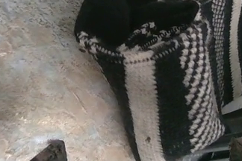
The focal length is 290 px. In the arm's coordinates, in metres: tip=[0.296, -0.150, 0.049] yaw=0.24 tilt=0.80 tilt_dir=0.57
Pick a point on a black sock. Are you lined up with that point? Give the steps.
Black sock: pixel (169, 70)
Going straight down, the gripper lands at: (78, 115)
Gap right in the picture ≈ 0.010 m
Gap up in the picture ≈ 0.027 m
Picture right, in the arm's axes = (cos(yaw), sin(yaw)) = (cos(0.24), sin(0.24)) = (0.971, 0.238)
Picture up, in the arm's axes = (-sin(yaw), cos(yaw)) = (-0.238, 0.971)
Move = gap right × picture right + gap up × picture up = 0.010 × (0.971, 0.238) + 0.027 × (-0.238, 0.971) = (0.003, 0.029) m
Target = tip + move = (0.296, -0.150) + (0.003, 0.029) = (0.299, -0.121) m
Distance to move = √(0.003² + 0.029²) = 0.029 m
Lined up (within 0.02 m)? 0.029 ≥ 0.02, so no
